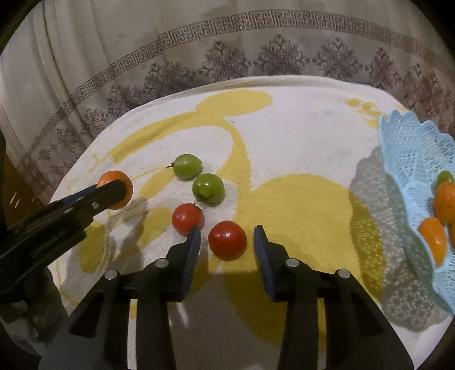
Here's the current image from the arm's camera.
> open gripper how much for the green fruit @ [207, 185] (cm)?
Around 2.9 centimeters.
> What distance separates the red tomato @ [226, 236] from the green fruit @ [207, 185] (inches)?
Around 2.1 inches.
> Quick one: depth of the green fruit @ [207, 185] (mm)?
Around 153 millimeters.
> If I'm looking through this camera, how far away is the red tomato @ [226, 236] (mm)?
Around 119 millimeters.
